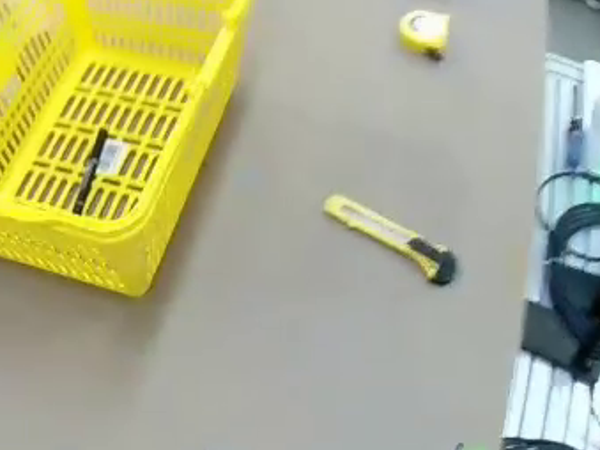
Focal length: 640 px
Input: Give me the range from the camera to pixel <376, 318>.
1: 1.003 m
2: 0.338 m
3: 0.197 m
4: 0.583 m
Output: 4
Input: Would pixel <110, 75> be more than 0.3 m from the camera in this shot?
1: Yes
2: No
Output: 1
Input: What depth would a depth sensor at the camera report for the table seen at <126, 378>?
1: 0.136 m
2: 0.338 m
3: 0.534 m
4: 0.214 m
Output: 3
Input: What is the distance between the table seen at <126, 378> and pixel <367, 408>, measured point to point?
1: 0.212 m
2: 0.440 m
Output: 1
